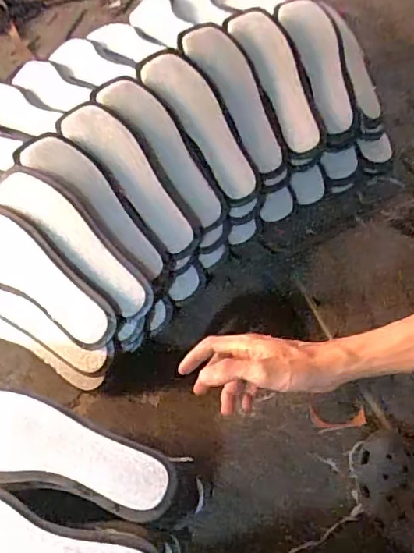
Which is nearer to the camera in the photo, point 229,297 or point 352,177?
point 229,297

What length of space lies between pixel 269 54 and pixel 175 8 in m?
0.23

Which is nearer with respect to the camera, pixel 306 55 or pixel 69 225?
pixel 69 225

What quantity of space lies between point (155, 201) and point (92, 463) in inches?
14.18

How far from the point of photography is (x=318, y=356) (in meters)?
0.53

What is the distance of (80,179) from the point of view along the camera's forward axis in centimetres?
67.2

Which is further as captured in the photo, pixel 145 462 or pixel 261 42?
pixel 261 42

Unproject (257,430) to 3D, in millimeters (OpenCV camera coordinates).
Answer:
(62, 192, 641)

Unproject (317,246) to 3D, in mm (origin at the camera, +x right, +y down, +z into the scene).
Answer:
(160, -40, 784)

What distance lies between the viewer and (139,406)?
0.66 metres

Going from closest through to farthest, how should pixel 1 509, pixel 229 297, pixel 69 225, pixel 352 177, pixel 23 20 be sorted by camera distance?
pixel 1 509, pixel 69 225, pixel 229 297, pixel 352 177, pixel 23 20

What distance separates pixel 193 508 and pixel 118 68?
63.1 cm

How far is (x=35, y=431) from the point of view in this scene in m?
0.49

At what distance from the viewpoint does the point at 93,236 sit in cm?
64.4

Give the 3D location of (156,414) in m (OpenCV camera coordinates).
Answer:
(-0.065, 0.176, 0.651)

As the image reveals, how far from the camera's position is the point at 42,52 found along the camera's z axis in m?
1.12

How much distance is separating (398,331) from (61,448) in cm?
33.8

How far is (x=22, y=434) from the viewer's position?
48.9 centimetres

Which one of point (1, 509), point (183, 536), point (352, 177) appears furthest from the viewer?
point (352, 177)

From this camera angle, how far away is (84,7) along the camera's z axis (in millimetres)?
1094

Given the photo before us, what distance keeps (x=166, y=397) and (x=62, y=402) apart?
137 millimetres

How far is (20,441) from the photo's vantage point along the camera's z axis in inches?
19.10

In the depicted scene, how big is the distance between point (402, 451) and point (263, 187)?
39.7 centimetres
